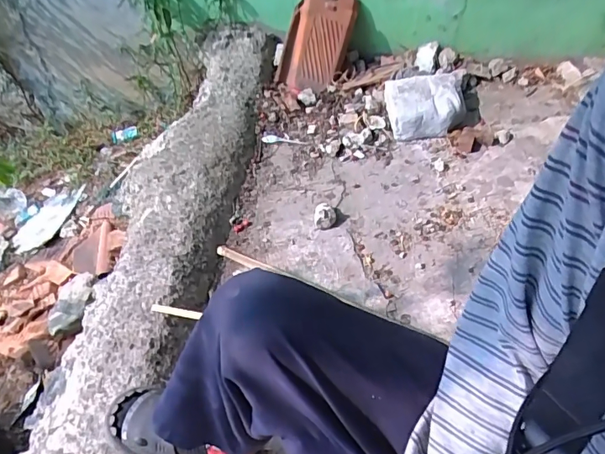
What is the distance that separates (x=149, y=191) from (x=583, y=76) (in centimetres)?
145.7

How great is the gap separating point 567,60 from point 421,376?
1.546 meters

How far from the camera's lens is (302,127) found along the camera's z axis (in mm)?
1553

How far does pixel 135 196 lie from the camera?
134.7cm

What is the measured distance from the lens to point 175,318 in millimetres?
1034

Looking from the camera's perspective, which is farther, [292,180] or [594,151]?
[292,180]

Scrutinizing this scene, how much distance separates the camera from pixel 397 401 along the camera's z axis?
0.458m

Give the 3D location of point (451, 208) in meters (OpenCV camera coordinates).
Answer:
(0.403, -0.051, 1.264)

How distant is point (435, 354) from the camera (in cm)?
49.2

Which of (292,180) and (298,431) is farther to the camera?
(292,180)

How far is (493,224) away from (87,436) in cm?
102.5

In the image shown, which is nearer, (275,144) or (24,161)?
(275,144)

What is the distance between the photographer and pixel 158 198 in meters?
1.291

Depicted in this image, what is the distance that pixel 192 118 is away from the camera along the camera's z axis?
1558mm

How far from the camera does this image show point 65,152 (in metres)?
2.283

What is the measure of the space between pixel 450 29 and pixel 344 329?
141.3 centimetres

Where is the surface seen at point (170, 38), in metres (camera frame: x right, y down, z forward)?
(-0.557, -0.795, 1.971)

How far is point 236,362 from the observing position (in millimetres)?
450

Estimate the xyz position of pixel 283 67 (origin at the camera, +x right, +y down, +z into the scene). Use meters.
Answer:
(-0.065, -0.543, 1.597)

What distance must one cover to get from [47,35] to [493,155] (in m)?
2.123

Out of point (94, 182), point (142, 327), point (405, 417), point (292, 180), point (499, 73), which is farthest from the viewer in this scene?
point (94, 182)

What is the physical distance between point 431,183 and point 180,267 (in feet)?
2.412

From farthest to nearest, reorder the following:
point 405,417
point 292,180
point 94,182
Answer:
1. point 94,182
2. point 292,180
3. point 405,417
